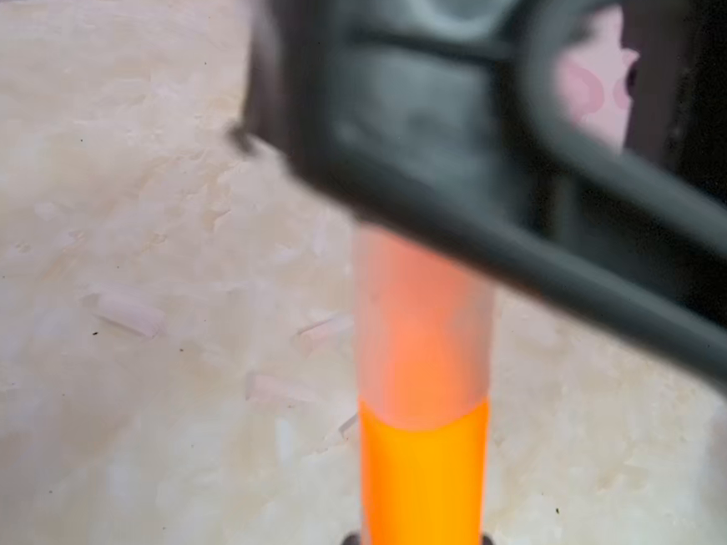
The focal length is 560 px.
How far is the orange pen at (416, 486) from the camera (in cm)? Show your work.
True span ≈ 1.4 cm
Edges: (362, 486), (482, 486)
Span in pixels = 482 − 362 = 120 px
Depth = focal length × true span / span in pixels = 560 × 1.4 / 120 = 6.5 cm
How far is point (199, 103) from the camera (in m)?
0.480
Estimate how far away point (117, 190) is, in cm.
39.0
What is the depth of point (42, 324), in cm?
31.2
